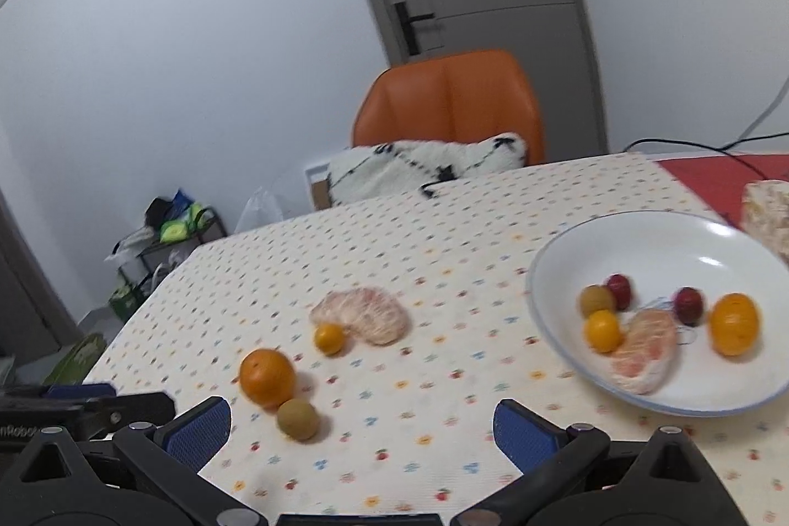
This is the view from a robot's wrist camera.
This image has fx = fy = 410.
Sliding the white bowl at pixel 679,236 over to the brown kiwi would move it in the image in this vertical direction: down.
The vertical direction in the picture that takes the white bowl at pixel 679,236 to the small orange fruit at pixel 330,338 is down.
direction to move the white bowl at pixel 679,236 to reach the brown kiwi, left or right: left
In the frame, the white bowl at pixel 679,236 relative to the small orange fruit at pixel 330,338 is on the right.
